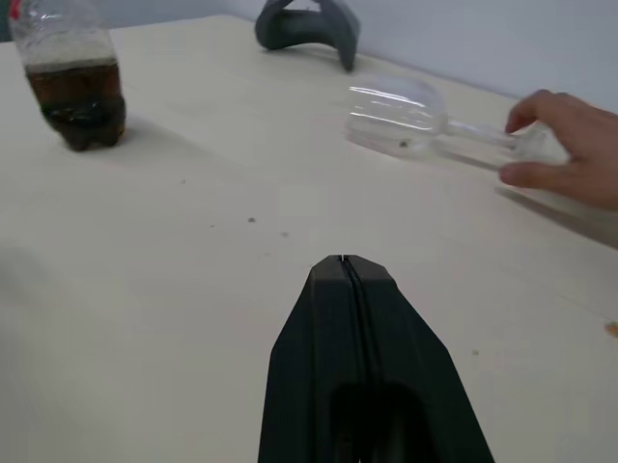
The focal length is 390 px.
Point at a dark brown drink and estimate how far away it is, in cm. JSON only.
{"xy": [78, 94], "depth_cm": 29.9}
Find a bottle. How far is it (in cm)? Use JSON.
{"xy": [65, 48], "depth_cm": 28.1}
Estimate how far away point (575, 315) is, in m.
0.231
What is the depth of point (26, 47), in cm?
27.7
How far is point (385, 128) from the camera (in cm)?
37.9
